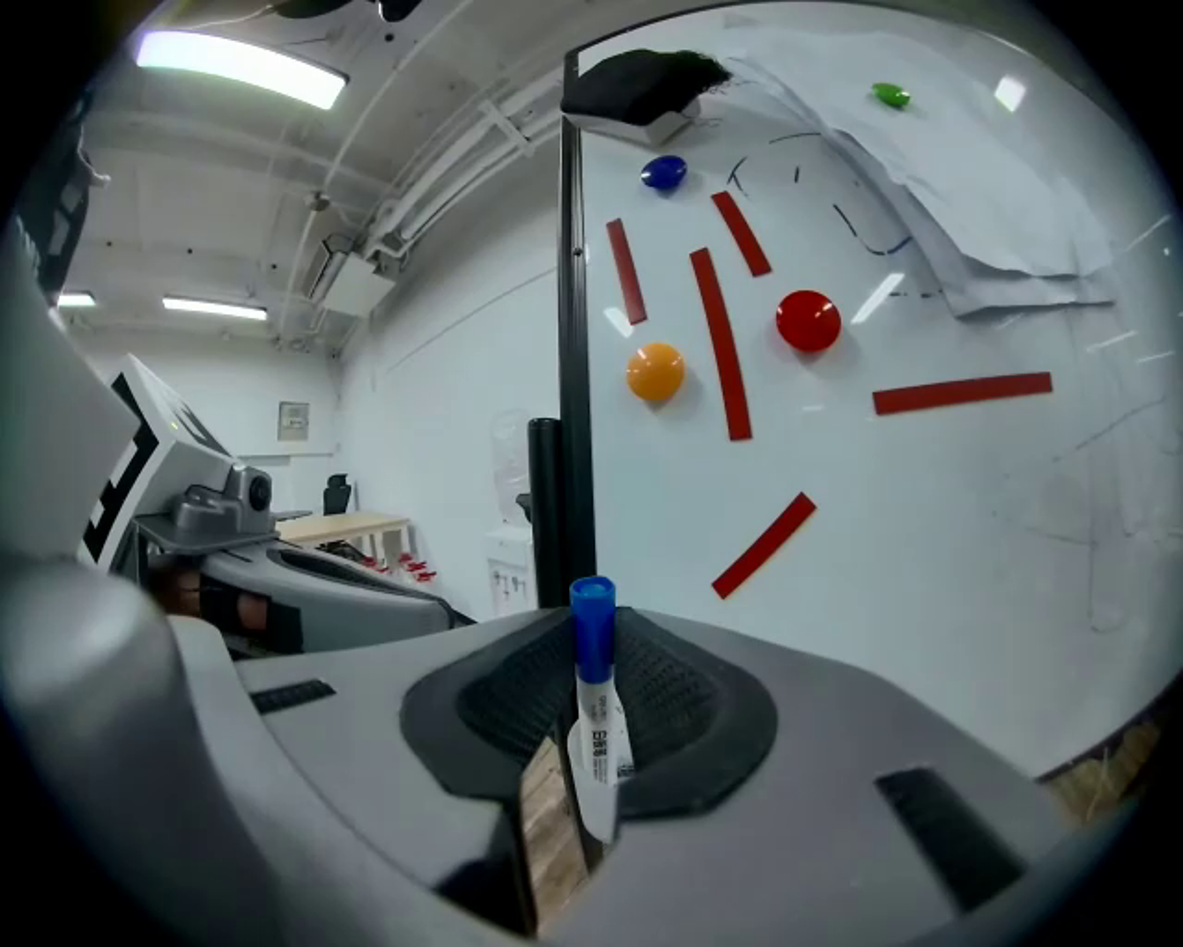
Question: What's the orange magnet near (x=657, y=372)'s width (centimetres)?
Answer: roughly 2.9 centimetres

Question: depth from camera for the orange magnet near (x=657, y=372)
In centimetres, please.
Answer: roughly 13.0 centimetres

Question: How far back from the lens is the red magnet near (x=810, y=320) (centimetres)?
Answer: roughly 9.5 centimetres

